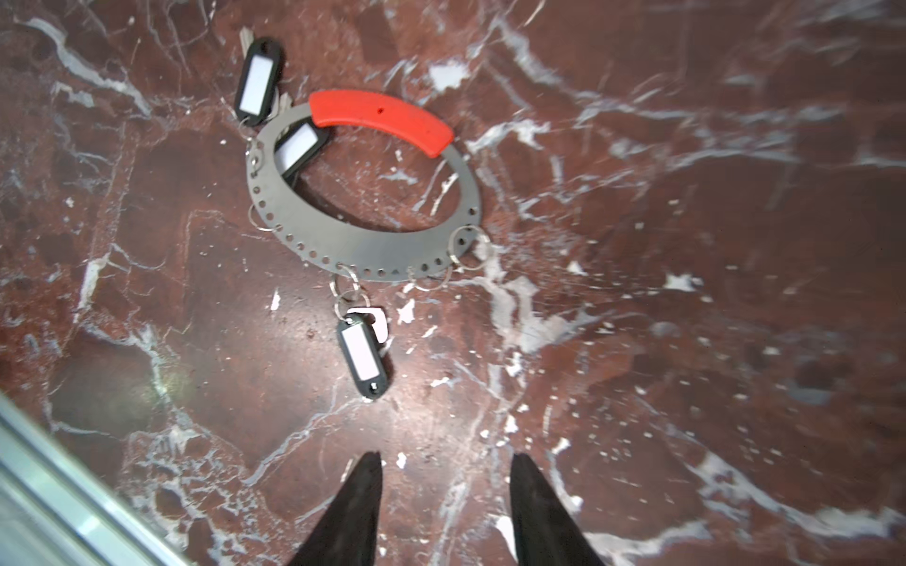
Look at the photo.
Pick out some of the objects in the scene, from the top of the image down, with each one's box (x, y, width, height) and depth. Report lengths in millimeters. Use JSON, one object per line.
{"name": "black key tag", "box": [234, 38, 49, 88], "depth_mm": 186}
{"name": "gray key ring holder", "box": [245, 103, 236, 179], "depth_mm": 180}
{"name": "black key tag", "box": [274, 118, 56, 68], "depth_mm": 183}
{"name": "silver key", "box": [347, 307, 42, 37], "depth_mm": 186}
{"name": "black key tag", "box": [337, 313, 51, 86], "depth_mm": 184}

